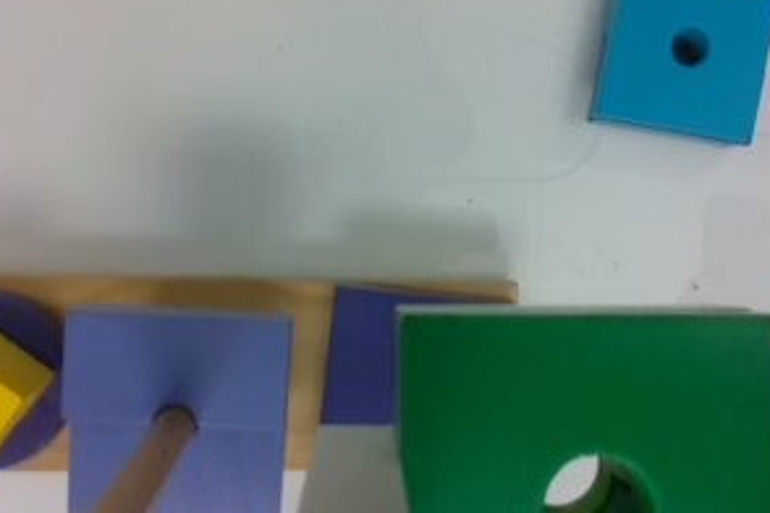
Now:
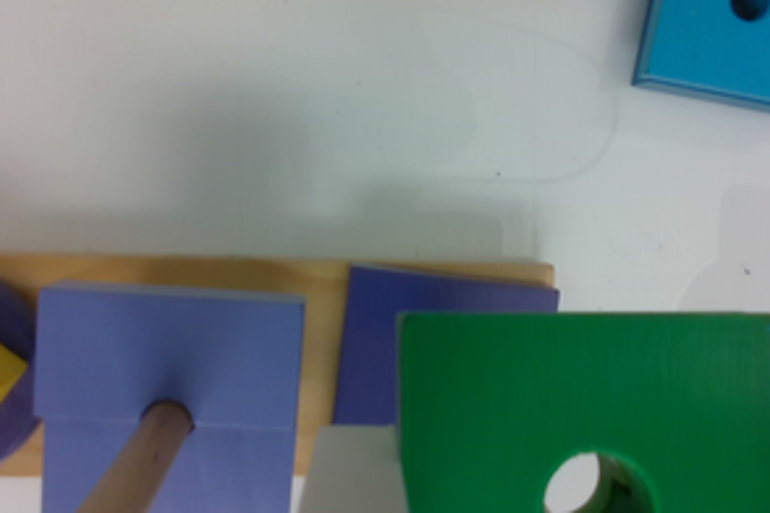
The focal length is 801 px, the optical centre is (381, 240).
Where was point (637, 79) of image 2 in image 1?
[591, 117]
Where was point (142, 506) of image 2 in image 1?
[153, 492]
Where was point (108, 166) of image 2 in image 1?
[124, 197]
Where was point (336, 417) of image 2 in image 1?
[324, 418]
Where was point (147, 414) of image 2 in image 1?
[158, 417]
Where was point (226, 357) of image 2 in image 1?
[225, 368]
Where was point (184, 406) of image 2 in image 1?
[189, 410]
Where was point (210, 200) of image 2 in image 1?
[214, 226]
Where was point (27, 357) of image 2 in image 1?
[55, 367]
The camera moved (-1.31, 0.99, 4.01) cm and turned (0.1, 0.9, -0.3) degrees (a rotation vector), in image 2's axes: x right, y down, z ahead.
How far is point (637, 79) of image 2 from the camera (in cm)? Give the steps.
In image 1: (591, 117)
Lens distortion: small
Corrected for the turn = (591, 117) rotated by (-0.1, -0.9, 0.3) degrees = (578, 120)
Parallax in x = 578 - 637 = -59 px
Pixels from centre = 578 - 381 = 197 px
Depth = (focal length * move right - pixels from centre * move ahead) / parallax = (801 * (-1.31) - 197 * 4.01) / (-59) = (-1049.31 - 789.97) / (-59) = -1839.28 / (-59) = 31.2 cm
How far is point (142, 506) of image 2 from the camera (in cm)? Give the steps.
In image 1: (153, 492)
Lens distortion: small
Corrected for the turn = (153, 492) rotated by (-0.1, -0.9, 0.3) degrees = (138, 493)
Parallax in y = 493 - 506 = -13 px
Pixels from centre = 493 - 240 = 253 px
Depth = (focal length * move down - pixels from centre * move ahead) / parallax = (801 * 0.99 - 253 * 4.01) / (-13) = (792.99 - 1014.53) / (-13) = -221.54 / (-13) = 17.0 cm
